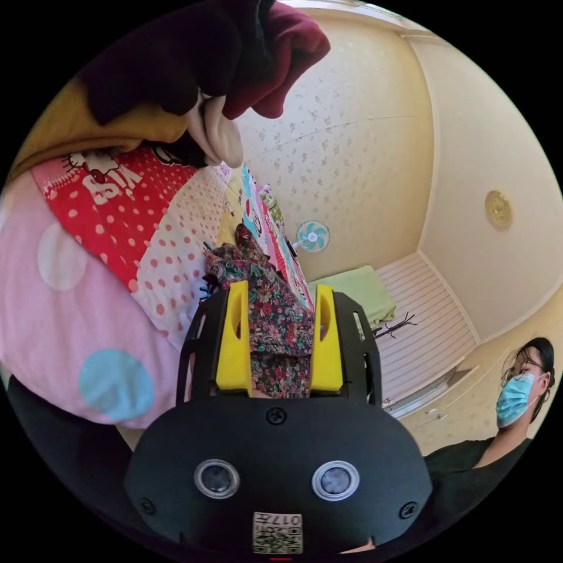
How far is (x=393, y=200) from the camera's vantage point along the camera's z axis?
181.3 cm

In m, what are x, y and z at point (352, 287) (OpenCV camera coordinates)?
(1.112, -0.010, 2.615)

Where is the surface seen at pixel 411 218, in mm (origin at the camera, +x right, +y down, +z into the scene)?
(2066, -1134, 2083)

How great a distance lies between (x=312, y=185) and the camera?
158.6cm

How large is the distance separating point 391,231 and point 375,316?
1.393 metres

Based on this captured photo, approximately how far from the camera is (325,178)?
5.043ft

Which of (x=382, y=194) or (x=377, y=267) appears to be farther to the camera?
(x=377, y=267)

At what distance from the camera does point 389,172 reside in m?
1.496

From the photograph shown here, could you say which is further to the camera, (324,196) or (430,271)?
(430,271)

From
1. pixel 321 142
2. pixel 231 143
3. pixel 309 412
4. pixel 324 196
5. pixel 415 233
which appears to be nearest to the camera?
pixel 309 412

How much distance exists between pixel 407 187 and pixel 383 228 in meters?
0.738

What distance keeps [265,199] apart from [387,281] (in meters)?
2.612

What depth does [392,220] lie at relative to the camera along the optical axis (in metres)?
2.074

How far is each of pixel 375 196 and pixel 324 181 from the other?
756 millimetres

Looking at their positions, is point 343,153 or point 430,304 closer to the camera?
point 343,153

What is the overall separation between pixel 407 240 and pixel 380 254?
23.74 inches

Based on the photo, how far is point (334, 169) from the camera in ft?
4.800

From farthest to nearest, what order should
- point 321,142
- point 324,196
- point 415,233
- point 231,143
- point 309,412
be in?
point 415,233 → point 324,196 → point 321,142 → point 231,143 → point 309,412

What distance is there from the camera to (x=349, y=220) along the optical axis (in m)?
2.014

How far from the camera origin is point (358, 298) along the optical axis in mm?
2479

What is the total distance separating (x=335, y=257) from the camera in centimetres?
252.9

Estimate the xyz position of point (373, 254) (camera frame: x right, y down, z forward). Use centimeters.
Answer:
(153.7, -58.8, 259.5)

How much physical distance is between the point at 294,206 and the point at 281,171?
428 millimetres
